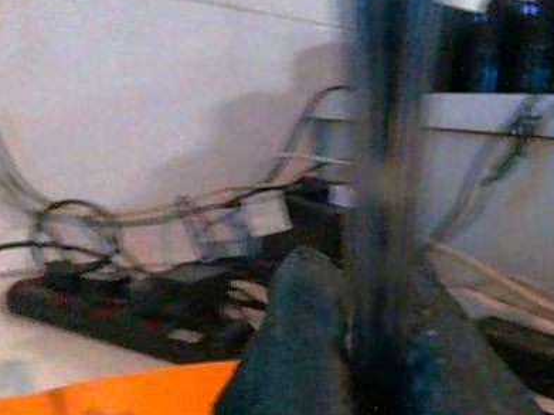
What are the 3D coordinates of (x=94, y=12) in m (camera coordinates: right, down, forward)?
(-0.201, -0.214, 0.644)

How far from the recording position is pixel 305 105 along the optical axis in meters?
0.784

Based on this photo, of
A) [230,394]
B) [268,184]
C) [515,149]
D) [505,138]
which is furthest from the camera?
[268,184]

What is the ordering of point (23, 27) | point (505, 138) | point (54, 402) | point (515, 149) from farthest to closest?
point (23, 27) → point (505, 138) → point (515, 149) → point (54, 402)

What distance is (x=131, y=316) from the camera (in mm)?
490

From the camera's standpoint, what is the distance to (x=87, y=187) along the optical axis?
66.4cm

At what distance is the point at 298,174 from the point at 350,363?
66.9 centimetres

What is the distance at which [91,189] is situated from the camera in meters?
0.666

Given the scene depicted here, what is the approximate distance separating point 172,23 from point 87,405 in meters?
0.515

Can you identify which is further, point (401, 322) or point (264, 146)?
point (264, 146)

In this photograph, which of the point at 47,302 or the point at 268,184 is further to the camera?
the point at 268,184

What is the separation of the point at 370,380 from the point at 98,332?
1.543 ft

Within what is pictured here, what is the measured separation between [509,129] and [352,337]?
490 mm

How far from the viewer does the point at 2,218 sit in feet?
2.080

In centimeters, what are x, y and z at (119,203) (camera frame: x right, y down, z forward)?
(-18.7, -0.4, 68.5)

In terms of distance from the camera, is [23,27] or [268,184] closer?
[23,27]

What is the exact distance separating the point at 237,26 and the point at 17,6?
25.0cm

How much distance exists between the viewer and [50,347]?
0.484 m

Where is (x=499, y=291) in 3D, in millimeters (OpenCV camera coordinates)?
(207, 79, 517)

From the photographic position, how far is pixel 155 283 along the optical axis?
46.8 cm

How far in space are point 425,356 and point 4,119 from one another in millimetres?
635

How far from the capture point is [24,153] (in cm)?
62.6

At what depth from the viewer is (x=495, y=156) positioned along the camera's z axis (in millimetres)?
524
